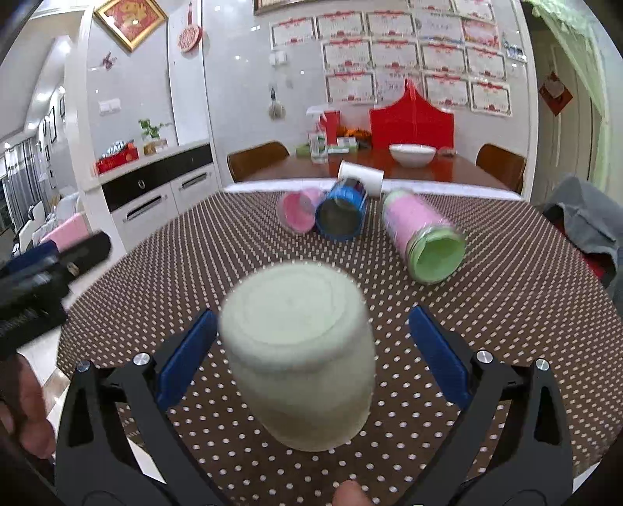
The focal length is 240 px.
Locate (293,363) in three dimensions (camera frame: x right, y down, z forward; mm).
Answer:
(-6, 39, 69)

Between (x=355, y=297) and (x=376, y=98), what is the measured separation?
135.9 centimetres

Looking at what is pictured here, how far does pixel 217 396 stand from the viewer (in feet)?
0.485

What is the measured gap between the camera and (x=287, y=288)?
0.319 ft

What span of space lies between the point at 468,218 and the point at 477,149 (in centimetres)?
110.7

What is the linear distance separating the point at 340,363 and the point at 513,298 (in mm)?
245

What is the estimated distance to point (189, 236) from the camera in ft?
1.332

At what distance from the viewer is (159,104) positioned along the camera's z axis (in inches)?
51.07

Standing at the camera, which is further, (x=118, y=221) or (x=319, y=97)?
(x=319, y=97)

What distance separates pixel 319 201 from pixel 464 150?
1241mm

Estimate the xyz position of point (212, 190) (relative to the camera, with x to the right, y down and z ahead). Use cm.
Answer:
(-72.4, -35.9, 157.9)

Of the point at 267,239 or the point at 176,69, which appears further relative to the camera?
the point at 176,69

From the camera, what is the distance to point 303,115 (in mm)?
1291

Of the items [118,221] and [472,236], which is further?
[118,221]

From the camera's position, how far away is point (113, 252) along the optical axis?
101.1 centimetres

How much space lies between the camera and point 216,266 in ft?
1.032

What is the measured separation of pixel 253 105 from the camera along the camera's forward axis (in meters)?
1.325

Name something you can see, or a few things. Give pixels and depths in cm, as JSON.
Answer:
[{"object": "brown dotted tablecloth", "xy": [487, 311], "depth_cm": 18.9}, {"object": "pale green matte cup", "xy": [302, 362], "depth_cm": 6.9}]
